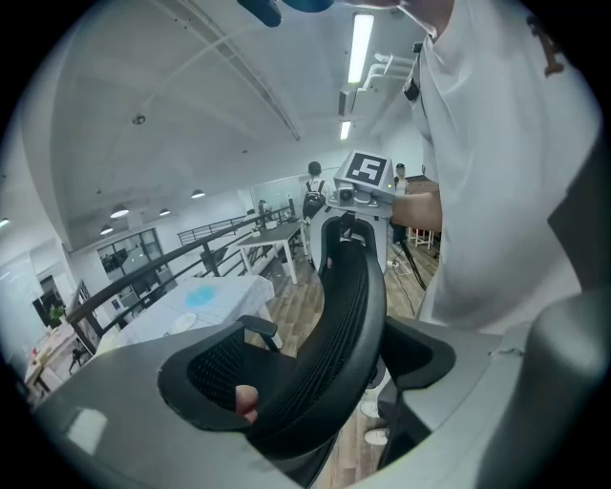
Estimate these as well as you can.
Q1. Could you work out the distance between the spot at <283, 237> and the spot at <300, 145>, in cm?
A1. 471.3 cm

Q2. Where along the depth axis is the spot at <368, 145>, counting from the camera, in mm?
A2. 4638 mm

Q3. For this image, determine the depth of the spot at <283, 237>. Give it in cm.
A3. 218.5 cm

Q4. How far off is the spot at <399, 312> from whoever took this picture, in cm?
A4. 134.1 cm

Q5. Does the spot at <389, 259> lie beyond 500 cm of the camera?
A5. no

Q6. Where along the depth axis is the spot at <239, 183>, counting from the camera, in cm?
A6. 565.5 cm

